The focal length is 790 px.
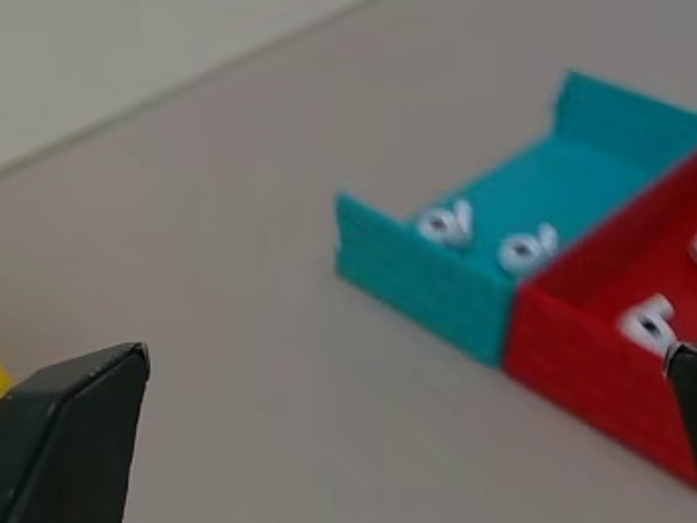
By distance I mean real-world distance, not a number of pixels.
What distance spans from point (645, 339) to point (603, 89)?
0.144m

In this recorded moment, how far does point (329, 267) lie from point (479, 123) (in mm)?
135

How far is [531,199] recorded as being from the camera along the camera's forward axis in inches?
12.65

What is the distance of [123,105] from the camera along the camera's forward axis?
390 millimetres

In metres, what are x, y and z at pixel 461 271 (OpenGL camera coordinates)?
(0.034, -0.003, -0.243)

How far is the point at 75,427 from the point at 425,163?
0.285 metres

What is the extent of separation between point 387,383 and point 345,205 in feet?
0.214

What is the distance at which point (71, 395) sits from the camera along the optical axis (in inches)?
3.03

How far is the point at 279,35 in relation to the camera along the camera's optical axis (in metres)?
0.466

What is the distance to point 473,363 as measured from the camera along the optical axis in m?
0.244

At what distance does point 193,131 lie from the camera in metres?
0.370

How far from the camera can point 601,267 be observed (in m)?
0.271

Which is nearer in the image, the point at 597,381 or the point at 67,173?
the point at 597,381

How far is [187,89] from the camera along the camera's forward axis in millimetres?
407

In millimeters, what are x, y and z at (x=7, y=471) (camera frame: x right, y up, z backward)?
(-29, -18, -66)

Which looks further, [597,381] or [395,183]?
[395,183]

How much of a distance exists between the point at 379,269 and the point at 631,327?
82 mm

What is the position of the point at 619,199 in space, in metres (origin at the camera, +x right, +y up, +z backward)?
(0.109, 0.025, -0.322)

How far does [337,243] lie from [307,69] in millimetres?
180

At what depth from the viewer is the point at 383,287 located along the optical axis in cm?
26.8
